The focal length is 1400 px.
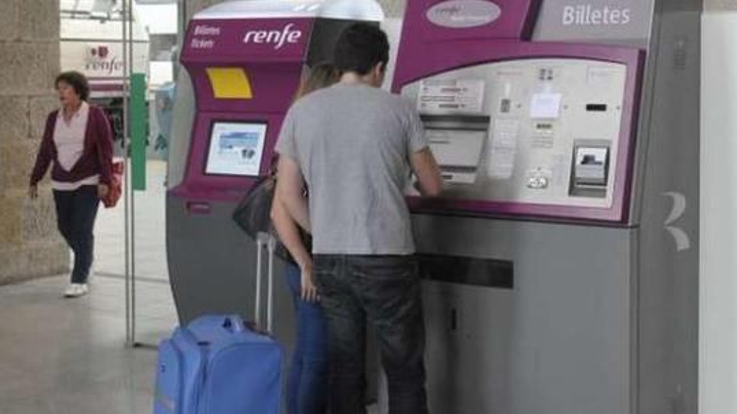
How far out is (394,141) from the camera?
13.9 ft

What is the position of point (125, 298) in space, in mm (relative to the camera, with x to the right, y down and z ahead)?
(-1310, 493, 7613)

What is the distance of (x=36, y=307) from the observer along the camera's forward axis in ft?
26.5

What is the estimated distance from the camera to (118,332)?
24.0 ft

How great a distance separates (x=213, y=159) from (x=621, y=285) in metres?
2.06

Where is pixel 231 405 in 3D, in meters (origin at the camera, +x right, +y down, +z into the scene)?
(-0.37, 0.54, 3.79)

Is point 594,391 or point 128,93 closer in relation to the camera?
point 594,391

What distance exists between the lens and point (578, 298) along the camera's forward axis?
4.57 metres

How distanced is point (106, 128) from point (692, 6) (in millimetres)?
4417

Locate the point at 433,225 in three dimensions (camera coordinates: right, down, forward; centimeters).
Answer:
(22, 6, 486)

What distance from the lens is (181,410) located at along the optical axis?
379 centimetres

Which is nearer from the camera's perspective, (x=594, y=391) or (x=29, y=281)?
(x=594, y=391)

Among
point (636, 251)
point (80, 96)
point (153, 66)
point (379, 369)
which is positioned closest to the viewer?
point (636, 251)

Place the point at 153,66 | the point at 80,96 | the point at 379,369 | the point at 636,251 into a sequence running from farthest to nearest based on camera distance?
1. the point at 80,96
2. the point at 153,66
3. the point at 379,369
4. the point at 636,251

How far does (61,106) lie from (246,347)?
18.0 feet

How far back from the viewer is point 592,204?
4.53 metres

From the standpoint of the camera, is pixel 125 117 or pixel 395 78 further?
pixel 125 117

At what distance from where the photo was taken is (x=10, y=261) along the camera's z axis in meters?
8.99

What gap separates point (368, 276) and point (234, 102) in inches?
71.9

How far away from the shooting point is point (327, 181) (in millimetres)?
4247

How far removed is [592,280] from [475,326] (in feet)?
1.56

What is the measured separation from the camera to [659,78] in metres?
4.60

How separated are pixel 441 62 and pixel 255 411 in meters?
1.66
